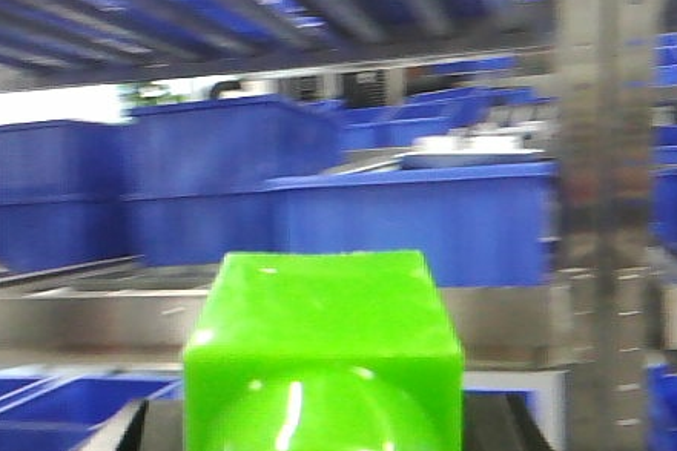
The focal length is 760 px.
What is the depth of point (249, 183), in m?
1.235
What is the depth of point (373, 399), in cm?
8.4
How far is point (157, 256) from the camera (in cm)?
127.3
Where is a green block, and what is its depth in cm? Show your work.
Pixel: (321, 388)
Edge pixels: (184, 441), (462, 441)
Size in pixels = 462 - 184 = 278 px
True size: about 3.3 cm
Distance from the camera = focal length * true size / size in pixels = 760 * 3.3 / 278 = 9.0 cm
